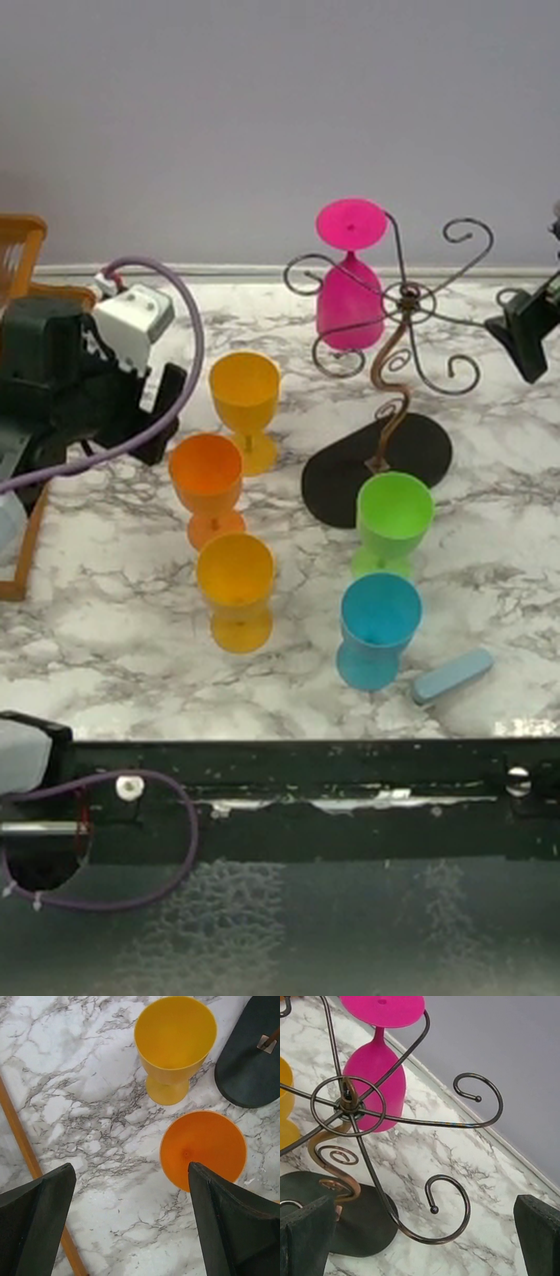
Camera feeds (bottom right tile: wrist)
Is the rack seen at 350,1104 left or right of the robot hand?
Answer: left
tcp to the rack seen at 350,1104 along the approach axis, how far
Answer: 0.096 m
